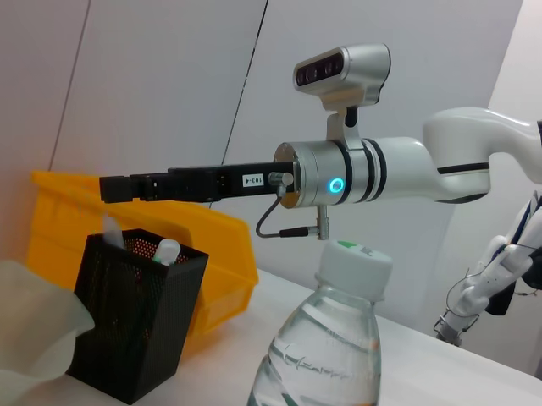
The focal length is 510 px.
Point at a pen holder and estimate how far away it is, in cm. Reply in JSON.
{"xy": [138, 299], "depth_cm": 37.9}
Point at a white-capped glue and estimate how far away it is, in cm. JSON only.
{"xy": [168, 249], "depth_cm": 41.3}
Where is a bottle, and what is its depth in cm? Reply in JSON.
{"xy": [320, 361], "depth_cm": 22.2}
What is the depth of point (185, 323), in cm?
43.1
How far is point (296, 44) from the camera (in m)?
0.869
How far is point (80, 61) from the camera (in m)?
0.549
